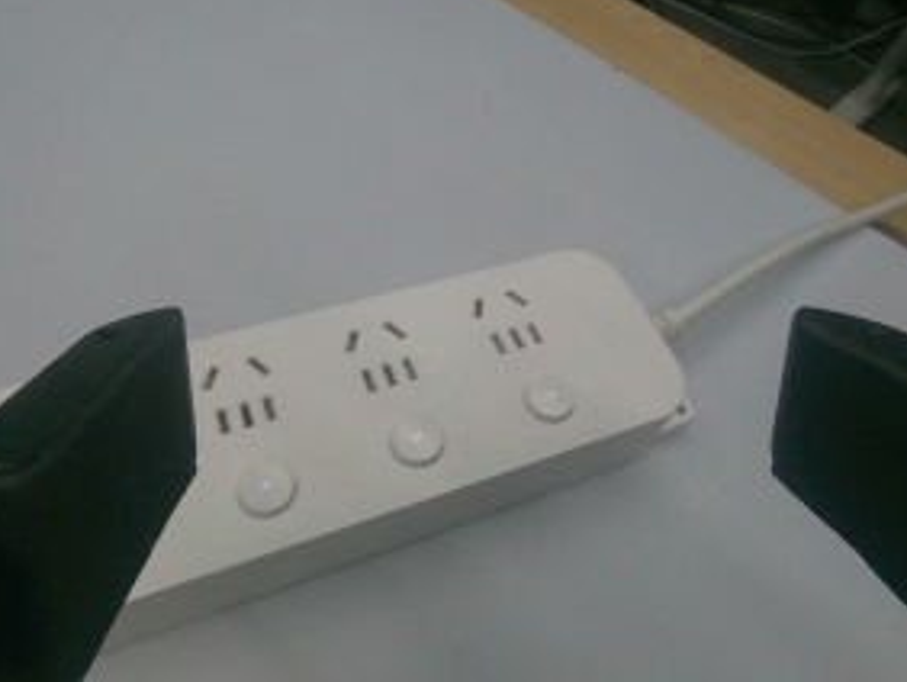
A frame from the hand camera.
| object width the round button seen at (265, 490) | 0.6 inches |
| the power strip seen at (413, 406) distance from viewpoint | 7.8 inches |
